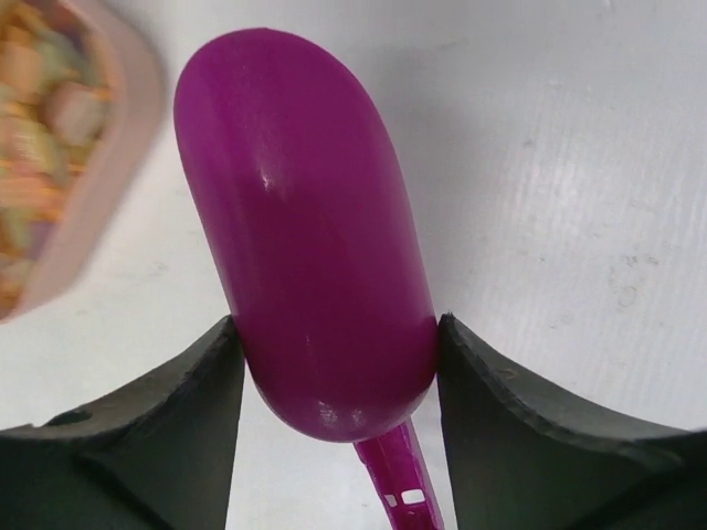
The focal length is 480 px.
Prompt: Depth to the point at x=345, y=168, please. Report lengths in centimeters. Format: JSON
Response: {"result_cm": 11.0}

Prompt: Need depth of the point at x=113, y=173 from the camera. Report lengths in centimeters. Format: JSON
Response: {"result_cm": 24.8}

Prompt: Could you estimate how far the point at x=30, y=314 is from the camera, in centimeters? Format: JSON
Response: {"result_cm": 30.8}

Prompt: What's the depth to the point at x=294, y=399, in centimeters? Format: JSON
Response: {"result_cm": 12.3}

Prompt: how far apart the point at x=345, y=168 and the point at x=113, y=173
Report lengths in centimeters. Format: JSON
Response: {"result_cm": 18.7}

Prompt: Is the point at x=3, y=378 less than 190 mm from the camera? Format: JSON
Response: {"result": false}

